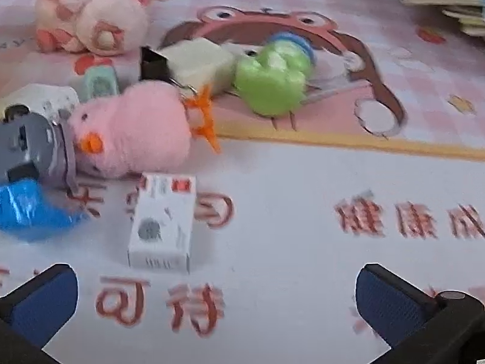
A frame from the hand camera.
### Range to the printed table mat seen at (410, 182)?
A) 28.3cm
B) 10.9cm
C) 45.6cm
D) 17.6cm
A

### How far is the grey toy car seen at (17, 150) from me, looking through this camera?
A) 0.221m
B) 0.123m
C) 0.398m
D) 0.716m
A

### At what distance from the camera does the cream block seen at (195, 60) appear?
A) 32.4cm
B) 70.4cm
A

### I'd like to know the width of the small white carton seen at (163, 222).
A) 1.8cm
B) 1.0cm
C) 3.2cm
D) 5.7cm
C

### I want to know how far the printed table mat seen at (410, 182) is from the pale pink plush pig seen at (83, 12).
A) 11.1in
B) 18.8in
A

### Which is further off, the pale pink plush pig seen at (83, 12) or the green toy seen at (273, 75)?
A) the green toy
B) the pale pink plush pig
B

